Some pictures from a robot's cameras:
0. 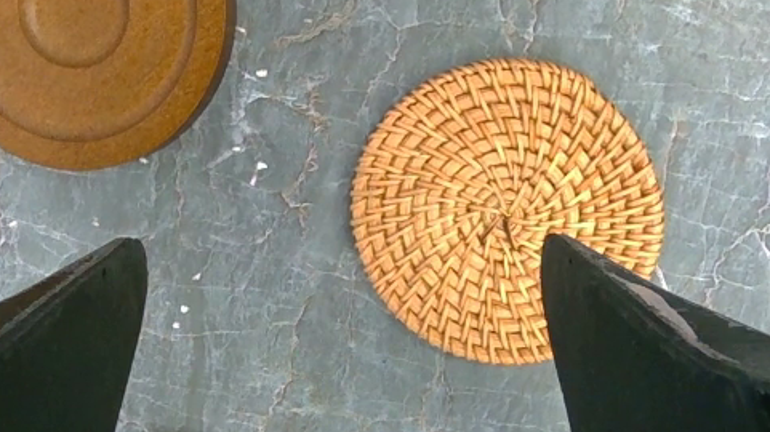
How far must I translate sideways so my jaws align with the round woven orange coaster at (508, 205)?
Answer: Right: 5.3 cm
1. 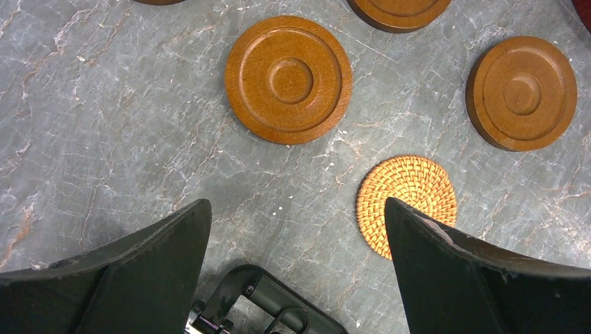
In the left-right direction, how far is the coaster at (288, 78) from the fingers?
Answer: Left: 0.7 cm
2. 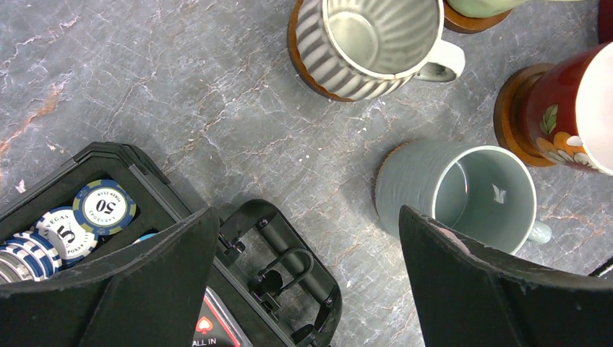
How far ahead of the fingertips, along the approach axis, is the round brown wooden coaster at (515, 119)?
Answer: 16.3 cm
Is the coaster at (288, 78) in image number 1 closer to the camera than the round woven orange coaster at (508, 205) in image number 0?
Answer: No
